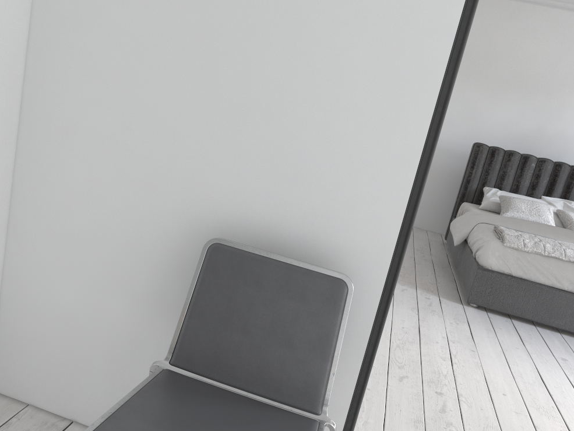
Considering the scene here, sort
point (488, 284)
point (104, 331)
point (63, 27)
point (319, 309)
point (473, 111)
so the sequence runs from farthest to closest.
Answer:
point (473, 111)
point (488, 284)
point (104, 331)
point (63, 27)
point (319, 309)

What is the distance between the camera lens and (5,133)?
5.10 feet

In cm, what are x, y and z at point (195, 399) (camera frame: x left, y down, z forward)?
(22, 45, 127)

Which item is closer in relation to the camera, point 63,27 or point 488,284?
point 63,27

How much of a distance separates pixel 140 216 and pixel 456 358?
2100 mm

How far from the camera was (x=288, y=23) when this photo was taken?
136 cm

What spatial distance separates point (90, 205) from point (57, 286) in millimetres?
303

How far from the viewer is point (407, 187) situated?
1.37 meters

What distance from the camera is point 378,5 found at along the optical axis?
131 centimetres

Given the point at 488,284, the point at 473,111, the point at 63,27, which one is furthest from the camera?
the point at 473,111

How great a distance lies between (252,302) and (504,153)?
4870 mm

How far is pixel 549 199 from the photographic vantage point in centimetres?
542

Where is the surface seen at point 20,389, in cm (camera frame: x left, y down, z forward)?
(92, 60, 178)

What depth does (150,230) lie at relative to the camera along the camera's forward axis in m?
1.56

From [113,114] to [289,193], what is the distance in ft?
1.88

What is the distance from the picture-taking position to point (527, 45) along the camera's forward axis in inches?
225

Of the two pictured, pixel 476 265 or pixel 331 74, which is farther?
pixel 476 265

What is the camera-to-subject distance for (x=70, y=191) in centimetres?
160

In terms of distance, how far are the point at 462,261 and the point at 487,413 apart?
2197 millimetres

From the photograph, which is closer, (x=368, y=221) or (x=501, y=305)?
(x=368, y=221)

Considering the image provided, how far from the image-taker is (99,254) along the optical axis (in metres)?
1.62

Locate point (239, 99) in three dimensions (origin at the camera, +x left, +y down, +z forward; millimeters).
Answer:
(132, -321, 1430)

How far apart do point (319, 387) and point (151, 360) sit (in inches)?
23.8
